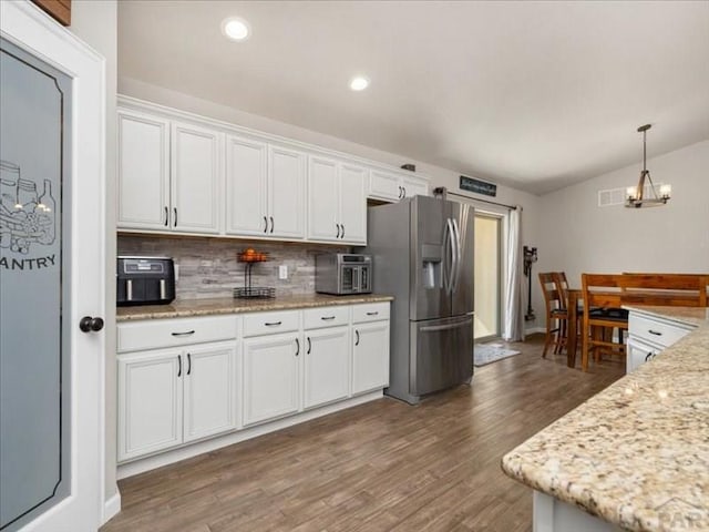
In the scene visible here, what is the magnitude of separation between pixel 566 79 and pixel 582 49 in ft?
1.28

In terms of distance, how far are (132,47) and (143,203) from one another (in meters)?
0.99

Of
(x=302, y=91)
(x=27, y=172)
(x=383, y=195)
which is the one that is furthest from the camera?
(x=383, y=195)

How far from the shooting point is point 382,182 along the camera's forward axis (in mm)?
3686

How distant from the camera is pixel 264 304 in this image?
2646mm

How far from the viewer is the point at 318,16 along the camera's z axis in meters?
2.23

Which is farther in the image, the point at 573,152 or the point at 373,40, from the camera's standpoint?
the point at 573,152

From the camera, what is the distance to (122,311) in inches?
82.9

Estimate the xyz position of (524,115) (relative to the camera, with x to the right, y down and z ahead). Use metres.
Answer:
(1.73, -1.53, 3.75)

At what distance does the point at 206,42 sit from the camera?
2332 mm

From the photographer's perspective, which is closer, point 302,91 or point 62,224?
point 62,224

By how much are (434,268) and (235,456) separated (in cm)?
219

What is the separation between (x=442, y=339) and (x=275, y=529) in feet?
7.08

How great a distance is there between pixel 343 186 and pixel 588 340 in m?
3.44

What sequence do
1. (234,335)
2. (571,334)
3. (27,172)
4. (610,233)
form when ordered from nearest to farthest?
(27,172)
(234,335)
(571,334)
(610,233)

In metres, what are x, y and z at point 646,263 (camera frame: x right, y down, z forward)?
(4.47, -0.04, 5.64)

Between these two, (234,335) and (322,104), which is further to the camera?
(322,104)

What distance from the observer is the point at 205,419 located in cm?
230

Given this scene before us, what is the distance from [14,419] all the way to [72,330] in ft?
1.18

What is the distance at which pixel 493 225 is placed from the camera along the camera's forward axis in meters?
6.27

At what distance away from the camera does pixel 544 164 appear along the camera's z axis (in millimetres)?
5242

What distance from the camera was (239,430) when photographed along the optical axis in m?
2.50

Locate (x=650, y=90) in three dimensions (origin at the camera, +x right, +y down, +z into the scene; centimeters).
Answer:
(283, -167, 351)
